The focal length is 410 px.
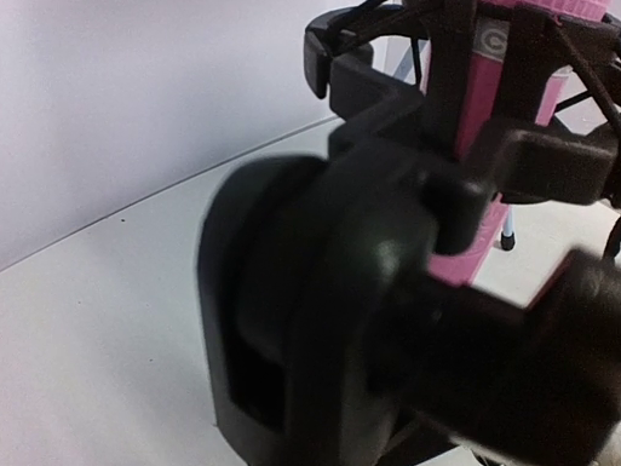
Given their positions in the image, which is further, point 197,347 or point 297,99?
point 297,99

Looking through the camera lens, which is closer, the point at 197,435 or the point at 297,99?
the point at 197,435

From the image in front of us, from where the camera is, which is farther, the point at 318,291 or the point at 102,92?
the point at 102,92

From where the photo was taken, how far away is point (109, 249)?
0.46m

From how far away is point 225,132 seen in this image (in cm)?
63.3

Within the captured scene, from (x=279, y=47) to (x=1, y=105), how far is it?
0.43m

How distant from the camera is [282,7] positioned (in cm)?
58.4

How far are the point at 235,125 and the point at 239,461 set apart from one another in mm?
503

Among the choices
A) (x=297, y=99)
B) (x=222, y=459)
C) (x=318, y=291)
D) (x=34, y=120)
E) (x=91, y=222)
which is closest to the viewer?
(x=318, y=291)

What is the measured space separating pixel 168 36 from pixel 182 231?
0.26 meters

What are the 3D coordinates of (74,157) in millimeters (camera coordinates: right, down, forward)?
(-300, -95, 461)

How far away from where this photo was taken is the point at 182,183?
0.58 m

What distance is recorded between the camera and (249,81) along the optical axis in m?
0.62

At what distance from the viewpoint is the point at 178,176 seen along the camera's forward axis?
0.60 metres

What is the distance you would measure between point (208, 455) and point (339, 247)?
0.31 meters

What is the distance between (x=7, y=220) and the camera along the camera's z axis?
422 mm

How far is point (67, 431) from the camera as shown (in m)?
0.28

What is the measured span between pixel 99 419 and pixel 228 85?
0.48 m

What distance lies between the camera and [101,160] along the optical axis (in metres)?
0.49

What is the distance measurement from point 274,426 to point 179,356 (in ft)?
1.11

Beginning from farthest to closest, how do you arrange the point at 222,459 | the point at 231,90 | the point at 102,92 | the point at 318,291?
1. the point at 231,90
2. the point at 102,92
3. the point at 222,459
4. the point at 318,291

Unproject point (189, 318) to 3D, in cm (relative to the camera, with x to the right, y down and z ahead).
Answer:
(-12.1, 8.6, 39.6)

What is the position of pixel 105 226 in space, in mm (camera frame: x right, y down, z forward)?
(-268, -8, 496)
